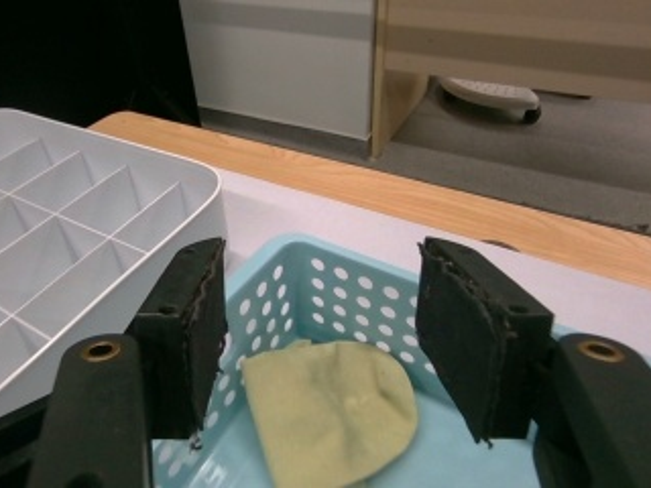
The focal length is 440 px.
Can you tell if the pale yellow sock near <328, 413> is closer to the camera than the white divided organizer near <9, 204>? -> Yes.
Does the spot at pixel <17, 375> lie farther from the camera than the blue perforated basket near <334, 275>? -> No.
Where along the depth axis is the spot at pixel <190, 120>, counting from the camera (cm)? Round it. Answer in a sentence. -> From the viewpoint of this photo, the spot at pixel <190, 120> is 156 cm away.
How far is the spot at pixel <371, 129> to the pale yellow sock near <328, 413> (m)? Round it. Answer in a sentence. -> The real-world distance between the spot at pixel <371, 129> and the pale yellow sock near <328, 413> is approximately 1.40 m.
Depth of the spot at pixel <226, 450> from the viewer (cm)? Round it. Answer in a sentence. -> Along the camera's viewing axis, the spot at pixel <226, 450> is 24 cm out.
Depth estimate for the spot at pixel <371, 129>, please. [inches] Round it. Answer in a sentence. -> Measured from the camera, the spot at pixel <371, 129> is 61 in away.
